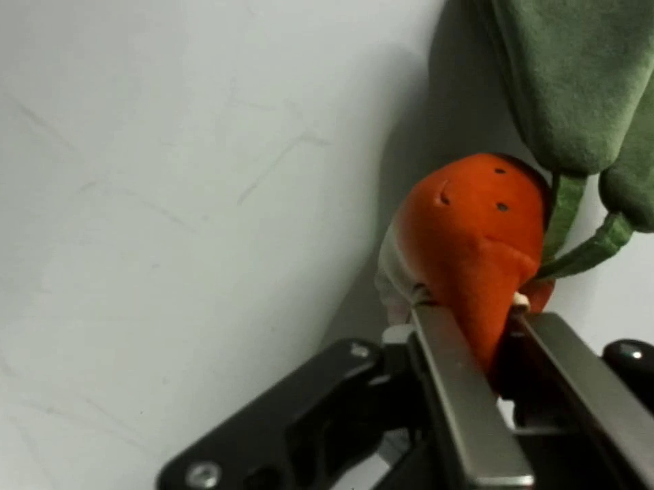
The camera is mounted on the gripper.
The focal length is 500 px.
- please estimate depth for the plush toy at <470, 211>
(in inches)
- The camera is 5.2 in from the plush toy at <470, 211>.
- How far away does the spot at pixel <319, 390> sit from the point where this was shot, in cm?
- It's 10.2 cm away.
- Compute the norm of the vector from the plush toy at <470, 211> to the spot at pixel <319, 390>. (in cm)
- 6.2 cm
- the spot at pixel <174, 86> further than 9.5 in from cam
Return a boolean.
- False
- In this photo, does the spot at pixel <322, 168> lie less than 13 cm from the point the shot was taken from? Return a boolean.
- False
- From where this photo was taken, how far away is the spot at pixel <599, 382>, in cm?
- Estimated at 9.6 cm.
